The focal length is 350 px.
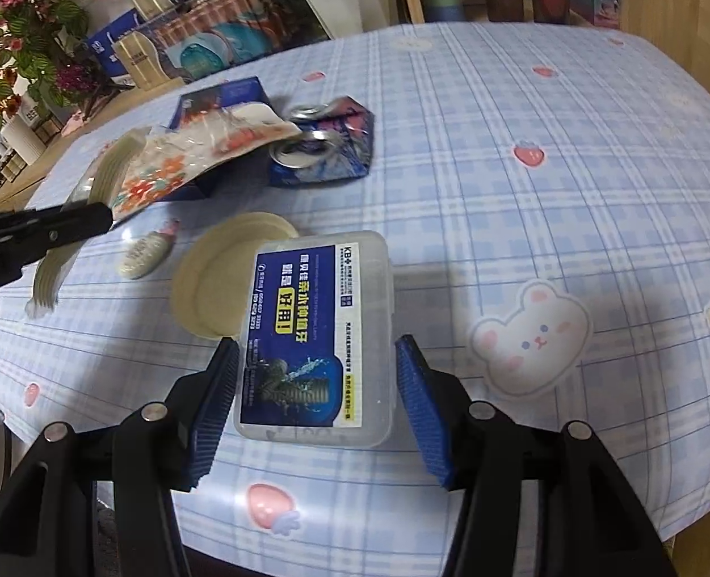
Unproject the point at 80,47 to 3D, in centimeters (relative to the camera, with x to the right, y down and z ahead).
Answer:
(-77.5, -68.2, 58.3)

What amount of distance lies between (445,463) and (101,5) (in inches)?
48.94

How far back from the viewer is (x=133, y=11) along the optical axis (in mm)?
535

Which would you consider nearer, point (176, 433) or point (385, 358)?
point (176, 433)

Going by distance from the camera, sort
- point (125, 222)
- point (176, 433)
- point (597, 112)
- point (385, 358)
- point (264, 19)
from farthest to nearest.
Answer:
point (264, 19), point (125, 222), point (597, 112), point (385, 358), point (176, 433)

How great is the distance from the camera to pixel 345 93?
31.8 centimetres

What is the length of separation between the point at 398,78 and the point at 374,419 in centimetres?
33.5

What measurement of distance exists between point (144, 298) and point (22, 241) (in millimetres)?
131

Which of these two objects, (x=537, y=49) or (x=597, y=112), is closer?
(x=597, y=112)

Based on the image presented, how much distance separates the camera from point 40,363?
220 millimetres

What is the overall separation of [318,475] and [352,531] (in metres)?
0.032

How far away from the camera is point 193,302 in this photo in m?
0.211

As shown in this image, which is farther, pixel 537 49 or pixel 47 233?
pixel 537 49

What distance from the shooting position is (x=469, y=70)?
0.298m

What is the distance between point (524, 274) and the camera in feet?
0.578

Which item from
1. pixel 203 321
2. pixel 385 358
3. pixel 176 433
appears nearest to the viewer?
pixel 176 433

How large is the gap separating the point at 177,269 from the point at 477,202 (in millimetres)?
202

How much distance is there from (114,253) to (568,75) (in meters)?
0.492

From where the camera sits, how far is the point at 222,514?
142 millimetres

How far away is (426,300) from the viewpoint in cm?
18.3

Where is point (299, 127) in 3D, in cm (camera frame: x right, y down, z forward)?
(-4.4, -13.3, 26.6)

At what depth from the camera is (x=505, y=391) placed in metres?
0.148

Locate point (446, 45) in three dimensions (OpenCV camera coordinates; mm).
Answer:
(121, -290, 342)
